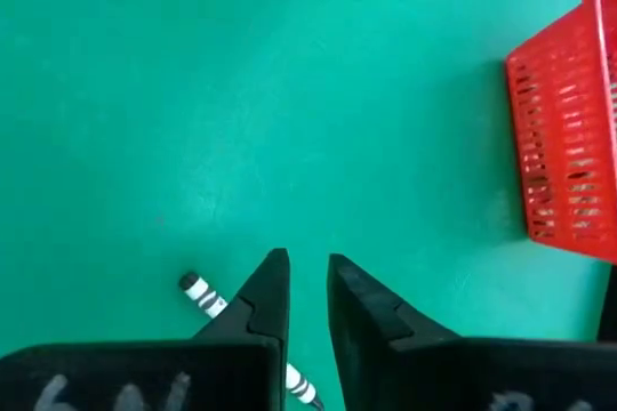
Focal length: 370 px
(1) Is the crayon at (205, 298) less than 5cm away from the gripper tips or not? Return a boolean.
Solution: false
